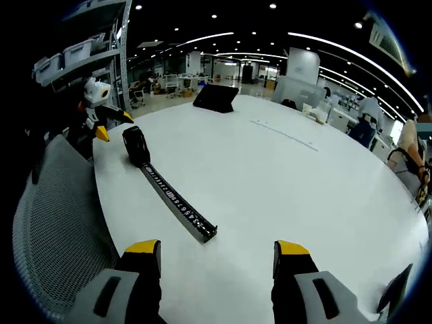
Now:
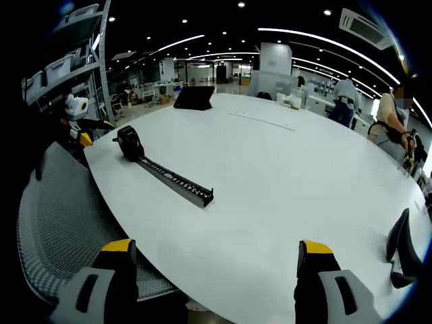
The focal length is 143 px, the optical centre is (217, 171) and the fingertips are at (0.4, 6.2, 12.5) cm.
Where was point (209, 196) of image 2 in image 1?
[211, 232]
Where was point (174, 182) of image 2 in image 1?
[175, 206]
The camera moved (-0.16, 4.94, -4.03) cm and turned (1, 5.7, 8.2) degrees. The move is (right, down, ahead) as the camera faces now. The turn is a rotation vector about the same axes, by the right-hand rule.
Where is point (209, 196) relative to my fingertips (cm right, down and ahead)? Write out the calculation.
Match in image 1: (211, 232)
Lens distortion: small
With the camera's turn undone = (211, 232) rotated by (-1, -5.7, -8.2) degrees = (206, 237)
Parallax in y = 237 - 196 = 41 px
Pixels from centre = 237 - 171 = 66 px
Depth = (focal length * move down - pixels from centre * move ahead) / parallax = (143 * 4.94 - 66 * (-4.03)) / 41 = (706.42 - (-265.98)) / 41 = 972.4 / 41 = 23.7 cm
Right of the camera = (x - centre x) * depth / focal length = (209 - 217) * 23.7 / 143 = -1.3 cm
Down from the camera = (y - centre y) * depth / focal length = (196 - 171) * 23.7 / 143 = 4.1 cm
Offset = (right, down, depth) - fingertips = (-1.3, 4.1, 23.7) - (0.4, 6.2, 12.5) = (-1.7, -2.1, 11.2) cm
Is that point where the fingertips would close? no
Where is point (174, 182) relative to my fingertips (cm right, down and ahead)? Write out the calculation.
Match in image 1: (175, 206)
Lens distortion: small
With the camera's turn undone = (175, 206) rotated by (-1, -5.7, -8.2) degrees = (165, 217)
Parallax in y = 217 - 182 = 35 px
Pixels from centre = 217 - 171 = 46 px
Depth = (focal length * move down - pixels from centre * move ahead) / parallax = (143 * 4.94 - 46 * (-4.03)) / 35 = (706.42 - (-185.38)) / 35 = 891.8 / 35 = 25.5 cm
Right of the camera ≈ -7.9 cm
Down from the camera ≈ 2.1 cm
Offset = (right, down, depth) - fingertips = (-7.9, 2.1, 25.5) - (0.4, 6.2, 12.5) = (-8.3, -4.1, 13.0) cm
Is that point where the fingertips would close? no
